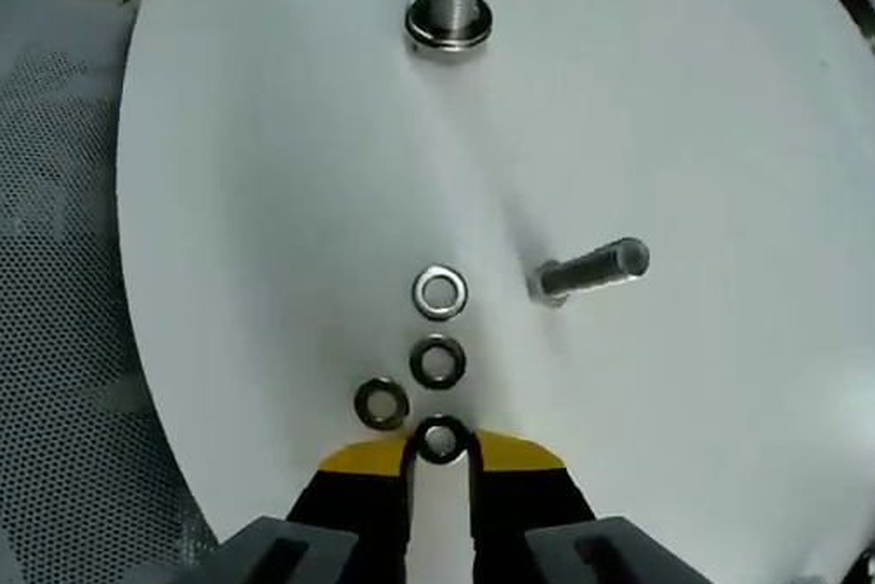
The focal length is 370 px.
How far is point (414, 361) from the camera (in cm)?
12.4
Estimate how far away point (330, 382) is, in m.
0.124
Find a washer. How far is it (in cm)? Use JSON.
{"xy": [437, 272], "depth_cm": 12.8}
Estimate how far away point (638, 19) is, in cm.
14.4
